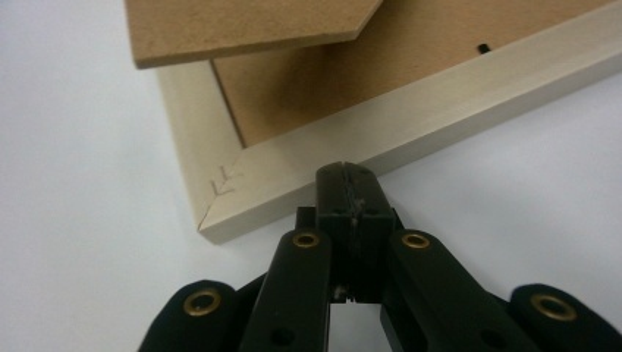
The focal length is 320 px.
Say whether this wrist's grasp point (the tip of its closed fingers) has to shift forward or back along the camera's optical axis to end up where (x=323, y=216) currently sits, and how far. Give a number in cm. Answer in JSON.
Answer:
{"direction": "back", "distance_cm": 3.4}

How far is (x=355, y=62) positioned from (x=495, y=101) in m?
0.070

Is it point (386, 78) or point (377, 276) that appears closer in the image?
point (377, 276)

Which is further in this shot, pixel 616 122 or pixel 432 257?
pixel 616 122

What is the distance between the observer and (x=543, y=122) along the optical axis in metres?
0.144

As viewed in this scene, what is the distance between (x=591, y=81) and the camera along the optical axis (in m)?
0.149

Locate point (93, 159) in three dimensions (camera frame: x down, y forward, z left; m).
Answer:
(-0.007, 0.143, 0.098)

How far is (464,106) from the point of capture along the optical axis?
0.139m

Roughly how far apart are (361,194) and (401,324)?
0.109 feet

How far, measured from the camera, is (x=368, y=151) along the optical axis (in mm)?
124

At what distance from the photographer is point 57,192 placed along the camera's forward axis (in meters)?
0.141

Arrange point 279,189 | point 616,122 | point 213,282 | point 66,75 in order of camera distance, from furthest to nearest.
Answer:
point 66,75 → point 616,122 → point 279,189 → point 213,282

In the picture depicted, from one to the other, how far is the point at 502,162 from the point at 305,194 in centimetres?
8.6

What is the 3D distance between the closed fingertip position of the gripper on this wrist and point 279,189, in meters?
0.021

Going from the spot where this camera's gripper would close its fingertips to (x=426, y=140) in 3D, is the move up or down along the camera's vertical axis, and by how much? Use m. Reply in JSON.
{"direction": "up", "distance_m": 0.021}

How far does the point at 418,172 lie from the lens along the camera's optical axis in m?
0.127

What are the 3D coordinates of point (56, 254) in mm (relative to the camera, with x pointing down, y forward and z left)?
(32, 129, 104)

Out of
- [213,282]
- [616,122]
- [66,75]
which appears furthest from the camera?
[66,75]

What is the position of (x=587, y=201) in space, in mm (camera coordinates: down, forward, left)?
(10, 125, -109)

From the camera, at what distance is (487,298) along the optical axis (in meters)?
0.055

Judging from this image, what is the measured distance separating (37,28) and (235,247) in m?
0.189

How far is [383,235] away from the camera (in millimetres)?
78

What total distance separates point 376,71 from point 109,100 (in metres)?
0.135

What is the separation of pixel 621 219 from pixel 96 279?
20.5 cm

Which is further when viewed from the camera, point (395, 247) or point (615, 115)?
point (615, 115)

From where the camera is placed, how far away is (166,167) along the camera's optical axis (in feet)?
0.469

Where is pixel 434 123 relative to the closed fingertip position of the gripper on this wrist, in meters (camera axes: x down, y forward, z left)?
(-0.027, 0.016, -0.041)
